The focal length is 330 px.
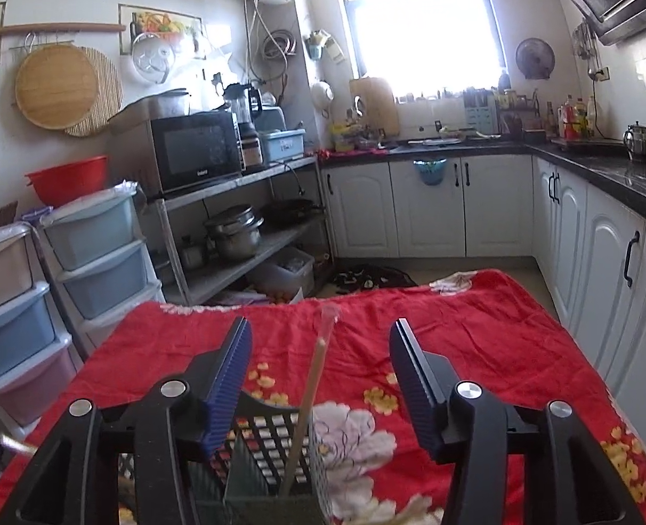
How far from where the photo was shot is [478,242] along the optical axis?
1.727 m

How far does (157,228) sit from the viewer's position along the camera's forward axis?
114.9cm

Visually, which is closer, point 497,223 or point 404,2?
point 497,223

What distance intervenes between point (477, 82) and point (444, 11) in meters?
0.608

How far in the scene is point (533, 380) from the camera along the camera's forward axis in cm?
30.6

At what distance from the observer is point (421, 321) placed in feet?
1.557

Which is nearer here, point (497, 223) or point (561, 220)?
point (561, 220)

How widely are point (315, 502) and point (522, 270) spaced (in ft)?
6.073

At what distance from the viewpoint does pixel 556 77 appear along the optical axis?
1.490 m

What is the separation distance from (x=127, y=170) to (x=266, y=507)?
116.9 centimetres

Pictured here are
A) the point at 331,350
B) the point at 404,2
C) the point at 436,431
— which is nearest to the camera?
the point at 436,431

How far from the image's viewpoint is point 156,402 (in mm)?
68

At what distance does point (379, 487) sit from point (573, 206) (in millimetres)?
1098

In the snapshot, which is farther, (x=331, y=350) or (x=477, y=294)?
(x=477, y=294)

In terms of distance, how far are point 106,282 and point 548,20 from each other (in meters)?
2.803

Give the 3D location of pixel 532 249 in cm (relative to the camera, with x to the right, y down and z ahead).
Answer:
(119.7, -5.9, 159.9)

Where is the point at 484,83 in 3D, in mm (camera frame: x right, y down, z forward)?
(1129, -1229, 1826)

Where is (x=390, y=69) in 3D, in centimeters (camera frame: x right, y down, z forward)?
(50.6, -141.7, 207.3)

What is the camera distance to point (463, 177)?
160.7cm

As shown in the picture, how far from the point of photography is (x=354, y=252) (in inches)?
81.89

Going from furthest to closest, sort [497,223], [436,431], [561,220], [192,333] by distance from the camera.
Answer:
1. [497,223]
2. [561,220]
3. [192,333]
4. [436,431]

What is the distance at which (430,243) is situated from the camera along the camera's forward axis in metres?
1.851

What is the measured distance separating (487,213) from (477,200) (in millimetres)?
94
